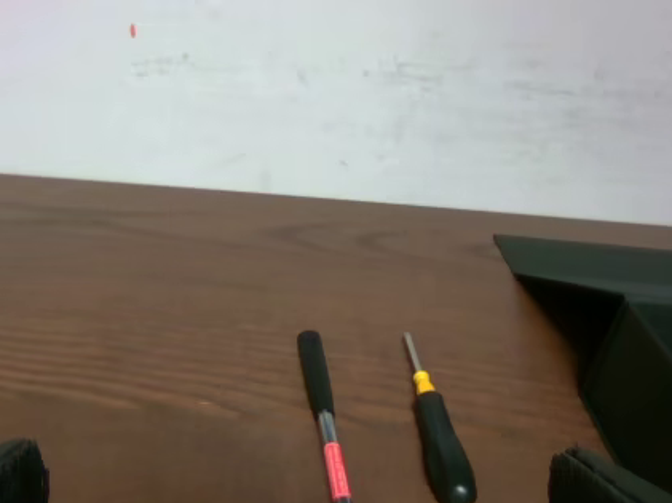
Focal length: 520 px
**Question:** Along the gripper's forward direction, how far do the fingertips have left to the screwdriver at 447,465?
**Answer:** 13.8cm

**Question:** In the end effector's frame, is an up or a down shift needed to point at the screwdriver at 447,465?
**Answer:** down

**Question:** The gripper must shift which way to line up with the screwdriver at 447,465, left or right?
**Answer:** right

